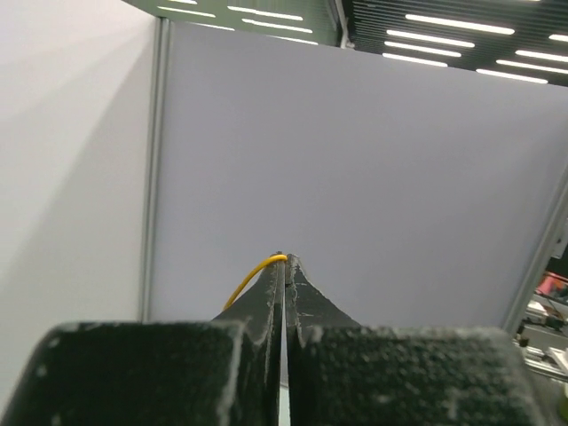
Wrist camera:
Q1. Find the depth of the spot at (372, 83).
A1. 83.0 centimeters

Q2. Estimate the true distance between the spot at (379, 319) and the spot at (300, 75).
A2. 69.2 centimeters

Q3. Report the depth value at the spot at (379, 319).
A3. 98.2 centimeters

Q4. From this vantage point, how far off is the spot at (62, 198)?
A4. 72.9 centimeters

